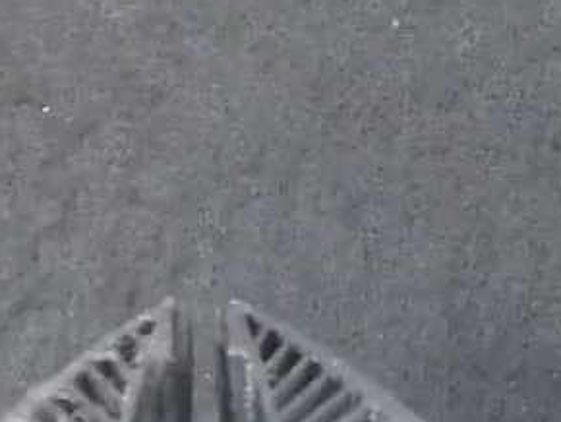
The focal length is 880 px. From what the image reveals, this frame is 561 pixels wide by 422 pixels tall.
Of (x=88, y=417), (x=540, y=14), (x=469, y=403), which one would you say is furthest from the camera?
(x=540, y=14)

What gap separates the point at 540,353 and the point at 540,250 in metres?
0.024

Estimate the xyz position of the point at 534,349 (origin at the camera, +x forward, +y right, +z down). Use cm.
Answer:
(18.7, 5.4, 2.9)

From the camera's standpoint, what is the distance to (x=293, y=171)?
20.8 cm

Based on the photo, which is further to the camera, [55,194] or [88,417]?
[55,194]

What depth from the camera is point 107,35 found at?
227 mm

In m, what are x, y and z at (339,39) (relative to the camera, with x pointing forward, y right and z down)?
(0.224, 0.015, -0.044)

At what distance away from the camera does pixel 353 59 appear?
8.73 inches

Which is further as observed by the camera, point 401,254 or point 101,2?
point 101,2

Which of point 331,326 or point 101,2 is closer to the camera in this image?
point 331,326

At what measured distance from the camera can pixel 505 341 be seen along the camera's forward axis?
18.8 cm

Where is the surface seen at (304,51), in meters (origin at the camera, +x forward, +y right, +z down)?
(0.223, 0.006, -0.041)

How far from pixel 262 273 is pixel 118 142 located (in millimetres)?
50

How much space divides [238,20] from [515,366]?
4.36 inches

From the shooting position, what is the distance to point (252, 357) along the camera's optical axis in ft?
0.400

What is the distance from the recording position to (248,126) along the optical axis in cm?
21.4

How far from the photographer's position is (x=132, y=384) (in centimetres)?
11.6

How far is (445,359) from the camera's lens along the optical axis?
18.7 cm

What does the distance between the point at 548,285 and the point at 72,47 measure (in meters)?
0.131

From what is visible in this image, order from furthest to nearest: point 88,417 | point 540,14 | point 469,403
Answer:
point 540,14 → point 469,403 → point 88,417

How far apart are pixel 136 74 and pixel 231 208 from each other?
4.6 cm

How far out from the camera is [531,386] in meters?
0.184
